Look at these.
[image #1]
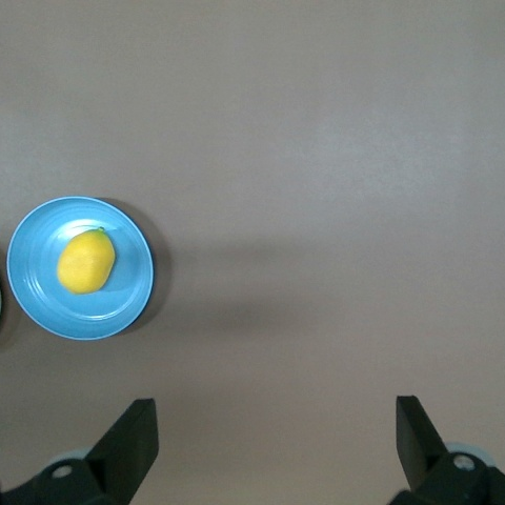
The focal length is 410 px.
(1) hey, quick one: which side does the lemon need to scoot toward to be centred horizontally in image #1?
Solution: right
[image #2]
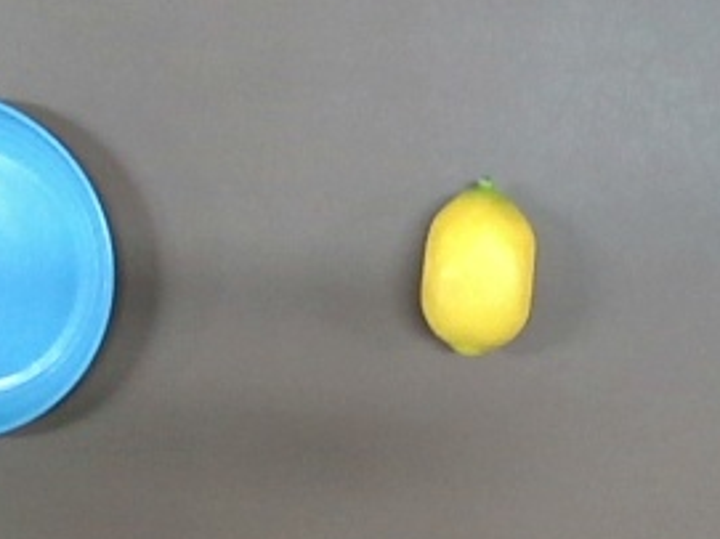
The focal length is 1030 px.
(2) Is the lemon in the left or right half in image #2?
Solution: right
